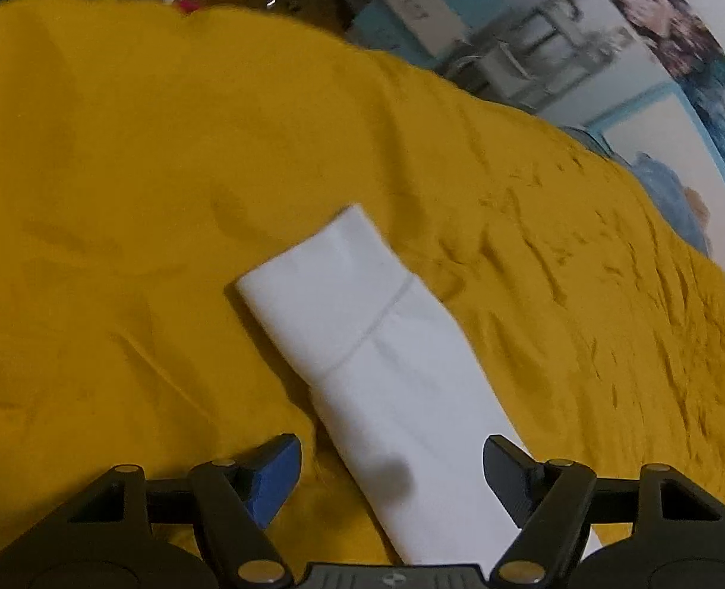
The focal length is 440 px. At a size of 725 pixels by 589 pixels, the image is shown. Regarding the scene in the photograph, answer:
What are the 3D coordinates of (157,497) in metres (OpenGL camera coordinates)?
(-0.047, -0.044, -0.084)

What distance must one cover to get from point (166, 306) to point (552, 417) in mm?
304

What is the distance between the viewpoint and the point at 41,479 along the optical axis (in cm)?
9.7

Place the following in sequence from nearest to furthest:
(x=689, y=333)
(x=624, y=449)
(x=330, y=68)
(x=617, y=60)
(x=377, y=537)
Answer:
(x=377, y=537) < (x=330, y=68) < (x=624, y=449) < (x=689, y=333) < (x=617, y=60)

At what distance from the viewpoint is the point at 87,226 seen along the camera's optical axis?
5.23 inches

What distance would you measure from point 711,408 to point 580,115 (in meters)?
1.28

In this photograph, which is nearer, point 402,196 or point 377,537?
point 377,537

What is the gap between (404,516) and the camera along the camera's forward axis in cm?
17.0

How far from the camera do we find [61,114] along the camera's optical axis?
12.8 centimetres

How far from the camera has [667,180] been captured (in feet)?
3.71

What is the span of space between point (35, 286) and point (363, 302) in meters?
0.14

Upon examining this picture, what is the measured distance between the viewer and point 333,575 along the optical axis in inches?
2.24

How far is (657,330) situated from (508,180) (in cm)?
69.3

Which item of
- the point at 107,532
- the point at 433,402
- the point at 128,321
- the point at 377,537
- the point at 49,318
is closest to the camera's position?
the point at 107,532

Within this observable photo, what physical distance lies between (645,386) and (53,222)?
786mm

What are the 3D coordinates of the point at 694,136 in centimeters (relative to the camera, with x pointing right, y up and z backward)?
(130.7, 67.6, -133.1)

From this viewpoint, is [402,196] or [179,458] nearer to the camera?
[179,458]

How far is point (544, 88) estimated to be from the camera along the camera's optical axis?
1.48 m

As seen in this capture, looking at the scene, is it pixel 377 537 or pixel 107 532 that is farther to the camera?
pixel 377 537

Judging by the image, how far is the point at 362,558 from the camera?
0.522 feet

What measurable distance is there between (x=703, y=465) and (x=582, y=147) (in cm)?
81.3

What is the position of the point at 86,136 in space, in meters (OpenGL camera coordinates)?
(-0.104, 0.062, -0.136)

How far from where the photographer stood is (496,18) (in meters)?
1.34
